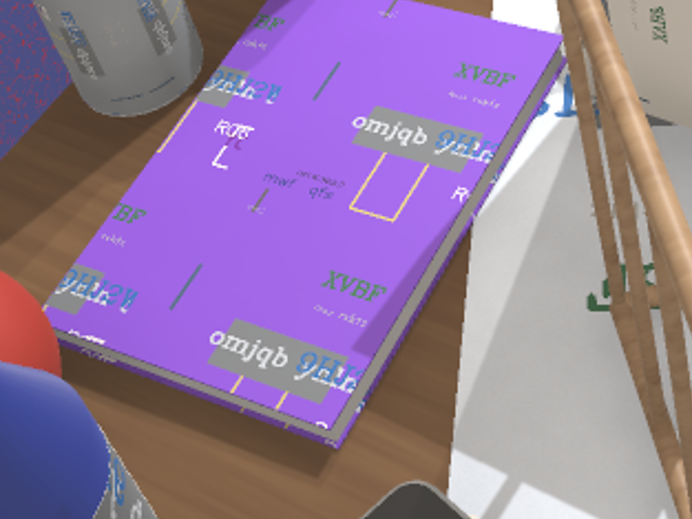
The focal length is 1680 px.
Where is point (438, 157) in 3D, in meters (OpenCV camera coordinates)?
(0.033, -0.036, 0.596)

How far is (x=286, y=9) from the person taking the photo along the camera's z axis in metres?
0.66

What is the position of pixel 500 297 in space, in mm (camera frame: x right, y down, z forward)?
(53, 13, 569)

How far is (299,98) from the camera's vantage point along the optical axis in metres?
0.63

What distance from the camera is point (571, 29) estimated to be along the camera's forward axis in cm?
44.7

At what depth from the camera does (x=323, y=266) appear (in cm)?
57.8

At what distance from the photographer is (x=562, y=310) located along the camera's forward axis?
560 mm

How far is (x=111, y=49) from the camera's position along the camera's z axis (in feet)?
2.06

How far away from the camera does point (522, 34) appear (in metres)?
0.62

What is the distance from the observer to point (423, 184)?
1.937ft

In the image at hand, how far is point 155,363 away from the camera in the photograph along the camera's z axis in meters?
0.57

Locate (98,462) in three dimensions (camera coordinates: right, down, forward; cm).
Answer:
(-6.5, 5.3, 44.6)
